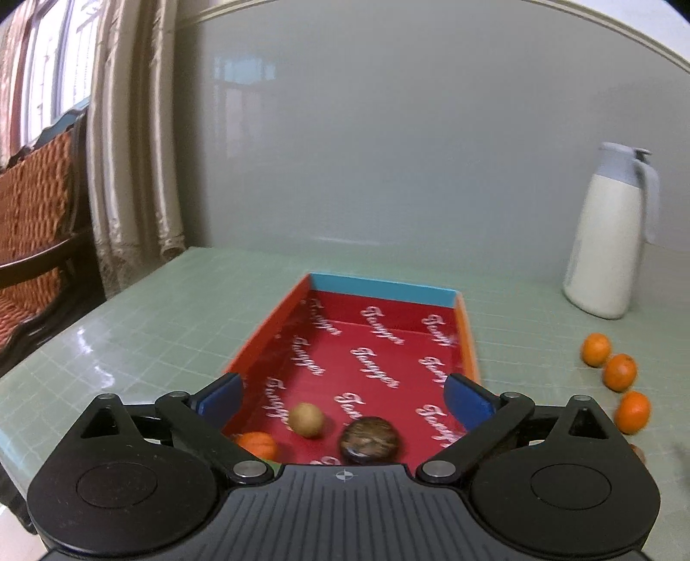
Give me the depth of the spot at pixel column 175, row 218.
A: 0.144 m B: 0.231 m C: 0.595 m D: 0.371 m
C
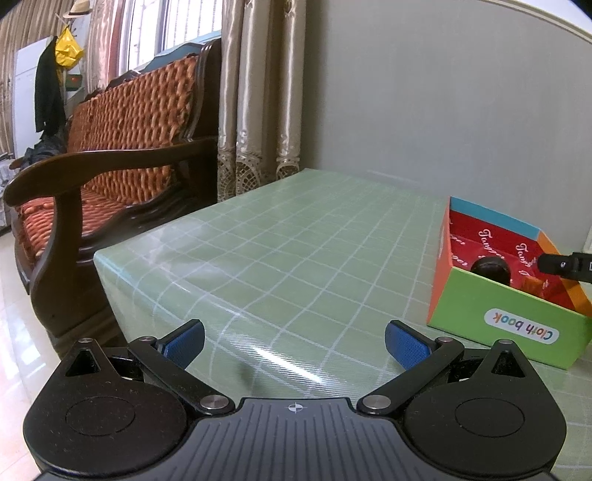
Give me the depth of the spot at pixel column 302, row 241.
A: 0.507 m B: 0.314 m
B
